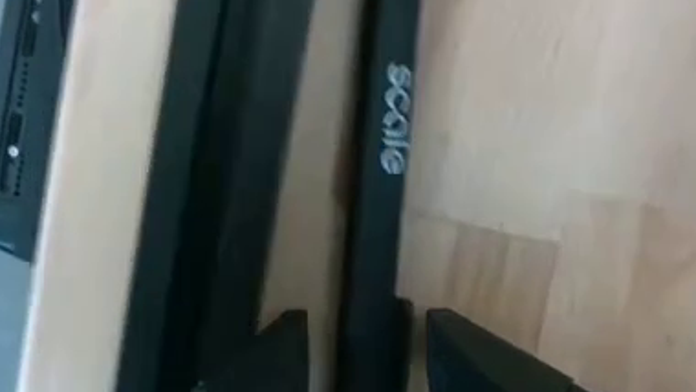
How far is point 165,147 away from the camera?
0.308 feet

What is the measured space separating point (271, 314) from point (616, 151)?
0.072 meters

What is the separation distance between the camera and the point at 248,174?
3.80 inches

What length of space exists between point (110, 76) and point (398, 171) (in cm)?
5.1

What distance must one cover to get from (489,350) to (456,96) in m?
0.049

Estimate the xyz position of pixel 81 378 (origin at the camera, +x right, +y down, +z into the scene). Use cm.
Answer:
(-4.6, 3.1, 9.8)

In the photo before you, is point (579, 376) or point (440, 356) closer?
point (440, 356)

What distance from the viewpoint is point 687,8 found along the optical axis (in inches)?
4.60

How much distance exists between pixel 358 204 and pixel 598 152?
1.90 inches

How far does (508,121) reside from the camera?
0.374 ft

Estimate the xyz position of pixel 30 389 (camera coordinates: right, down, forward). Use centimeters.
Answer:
(-5.6, 3.4, 9.9)

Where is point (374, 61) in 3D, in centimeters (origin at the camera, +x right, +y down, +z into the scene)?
(0.4, -2.3, 10.3)

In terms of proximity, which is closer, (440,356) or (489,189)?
(440,356)

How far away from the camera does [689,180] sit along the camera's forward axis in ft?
0.382

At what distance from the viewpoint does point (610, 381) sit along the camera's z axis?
0.115m

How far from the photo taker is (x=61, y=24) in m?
0.422

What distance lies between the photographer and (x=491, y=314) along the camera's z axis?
0.114 meters

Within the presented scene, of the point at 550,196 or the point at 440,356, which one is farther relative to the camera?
the point at 550,196

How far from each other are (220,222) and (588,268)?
0.070 m

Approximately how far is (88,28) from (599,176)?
0.096 m

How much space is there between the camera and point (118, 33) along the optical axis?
0.324ft
